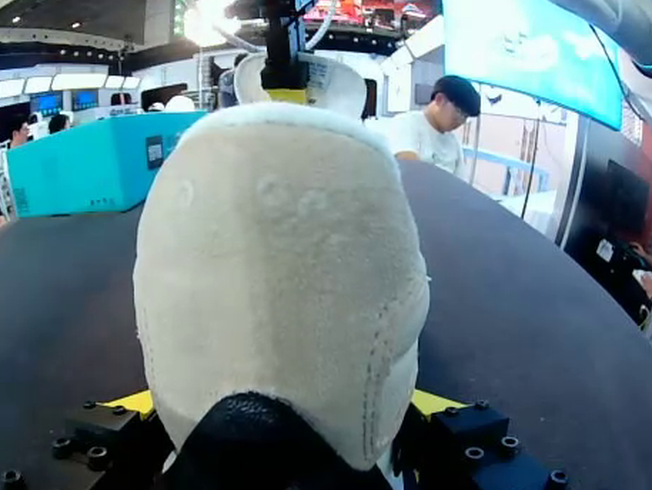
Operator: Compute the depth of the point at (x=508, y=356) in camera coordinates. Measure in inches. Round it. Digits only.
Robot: 6
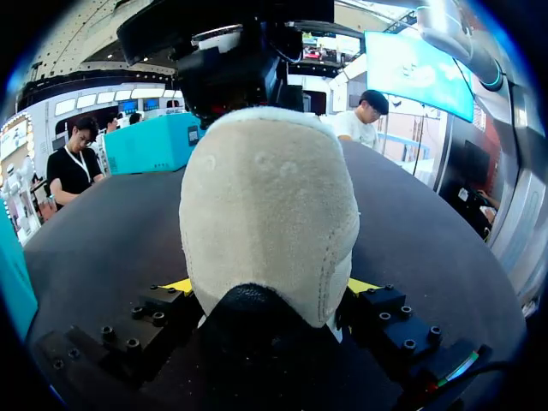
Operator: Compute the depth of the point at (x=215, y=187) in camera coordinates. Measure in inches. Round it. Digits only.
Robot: 2
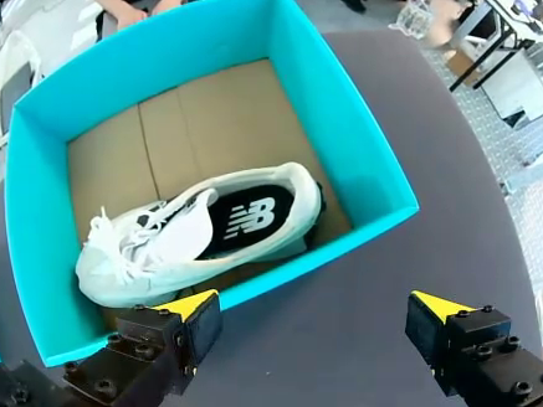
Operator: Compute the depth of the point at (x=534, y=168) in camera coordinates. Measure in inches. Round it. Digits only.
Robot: 34
